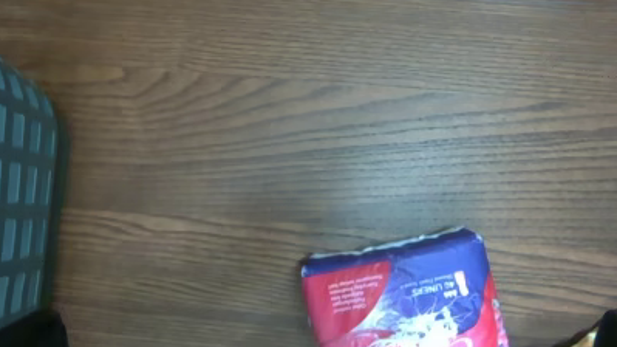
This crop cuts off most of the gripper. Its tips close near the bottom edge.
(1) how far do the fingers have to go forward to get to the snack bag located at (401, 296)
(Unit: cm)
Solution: 20
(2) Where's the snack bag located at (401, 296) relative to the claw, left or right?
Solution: right
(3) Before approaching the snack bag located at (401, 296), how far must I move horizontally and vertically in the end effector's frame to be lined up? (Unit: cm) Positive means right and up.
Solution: (6, -17)
